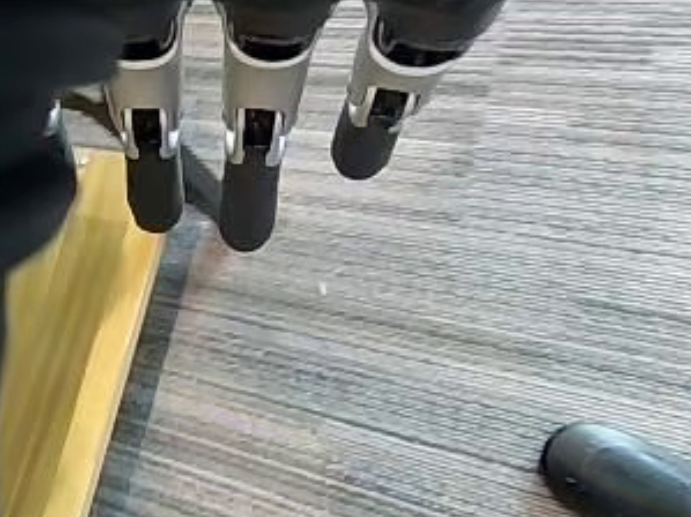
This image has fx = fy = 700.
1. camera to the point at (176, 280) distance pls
25.3 in.
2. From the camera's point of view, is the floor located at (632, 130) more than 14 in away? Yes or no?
Yes.
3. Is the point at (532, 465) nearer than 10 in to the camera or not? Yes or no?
No.
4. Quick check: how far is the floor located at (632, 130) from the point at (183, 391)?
16.6 in.
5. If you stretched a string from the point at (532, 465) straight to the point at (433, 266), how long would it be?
6.5 in.
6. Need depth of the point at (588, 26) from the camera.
24.6 in.
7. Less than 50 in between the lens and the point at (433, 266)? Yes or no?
Yes.
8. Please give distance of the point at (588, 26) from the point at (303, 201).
10.6 in.
